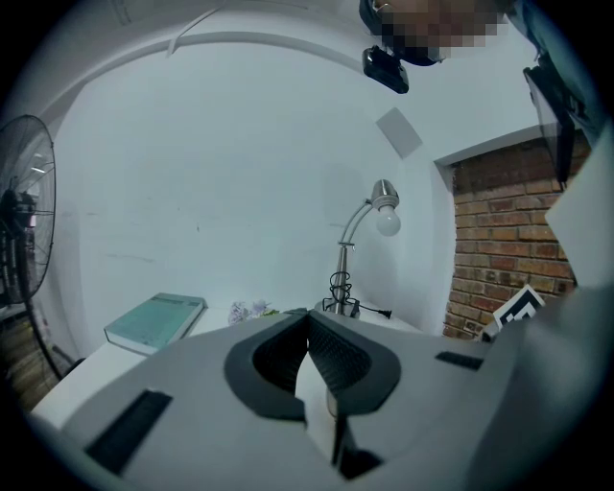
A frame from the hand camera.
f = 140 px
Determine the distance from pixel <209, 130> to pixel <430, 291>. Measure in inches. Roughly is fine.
around 41 inches
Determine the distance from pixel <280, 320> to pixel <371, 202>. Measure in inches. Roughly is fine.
around 11 inches
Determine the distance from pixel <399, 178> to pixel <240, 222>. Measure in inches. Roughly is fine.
around 29 inches
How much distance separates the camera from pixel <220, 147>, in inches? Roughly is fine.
around 15 inches
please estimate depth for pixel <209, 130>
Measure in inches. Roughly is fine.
around 15 inches
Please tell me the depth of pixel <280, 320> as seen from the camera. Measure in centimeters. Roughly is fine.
around 8 centimeters
